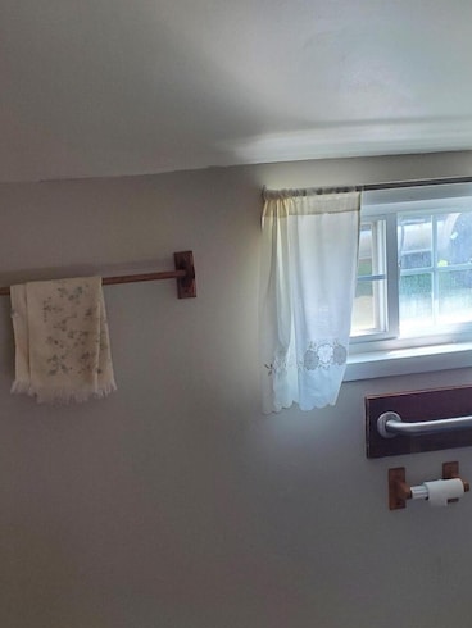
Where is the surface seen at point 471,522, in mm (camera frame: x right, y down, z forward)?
(728, 645, 2242)

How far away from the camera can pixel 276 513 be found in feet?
6.88

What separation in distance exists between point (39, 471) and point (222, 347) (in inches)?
23.1

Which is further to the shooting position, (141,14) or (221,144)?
(221,144)

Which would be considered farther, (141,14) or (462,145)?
(462,145)

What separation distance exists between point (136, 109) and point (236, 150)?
33 centimetres

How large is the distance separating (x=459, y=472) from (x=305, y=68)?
1.30 metres

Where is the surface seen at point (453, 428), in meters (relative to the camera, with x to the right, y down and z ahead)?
(0.64, 0.34, 2.14)

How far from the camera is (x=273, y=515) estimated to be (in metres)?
2.10

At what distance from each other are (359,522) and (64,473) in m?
0.88

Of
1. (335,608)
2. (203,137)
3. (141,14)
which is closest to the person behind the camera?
(141,14)

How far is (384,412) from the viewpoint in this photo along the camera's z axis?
6.92ft

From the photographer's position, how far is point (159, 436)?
78.1 inches

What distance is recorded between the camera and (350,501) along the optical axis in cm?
214

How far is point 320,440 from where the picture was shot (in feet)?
6.87

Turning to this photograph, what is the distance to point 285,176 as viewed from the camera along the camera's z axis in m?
1.97

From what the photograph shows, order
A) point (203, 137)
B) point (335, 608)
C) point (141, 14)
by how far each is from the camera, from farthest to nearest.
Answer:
point (335, 608), point (203, 137), point (141, 14)

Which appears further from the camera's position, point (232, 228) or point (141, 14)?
point (232, 228)

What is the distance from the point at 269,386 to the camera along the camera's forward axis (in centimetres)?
196

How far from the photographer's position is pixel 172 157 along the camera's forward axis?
1.83 metres

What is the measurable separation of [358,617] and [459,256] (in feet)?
3.72

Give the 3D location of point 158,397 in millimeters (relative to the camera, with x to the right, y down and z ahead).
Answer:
(-210, 228, 1966)

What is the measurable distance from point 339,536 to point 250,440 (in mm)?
416
